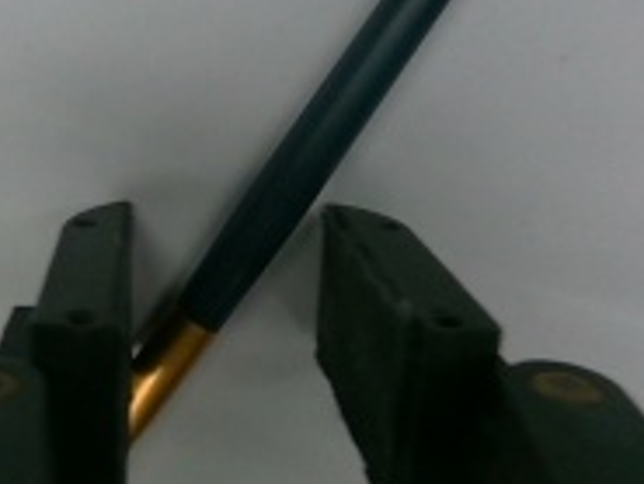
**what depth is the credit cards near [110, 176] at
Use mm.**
not in this picture

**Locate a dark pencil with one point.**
[367, 64]

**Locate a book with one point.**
no book in view

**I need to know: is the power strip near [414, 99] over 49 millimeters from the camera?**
power strip not visible

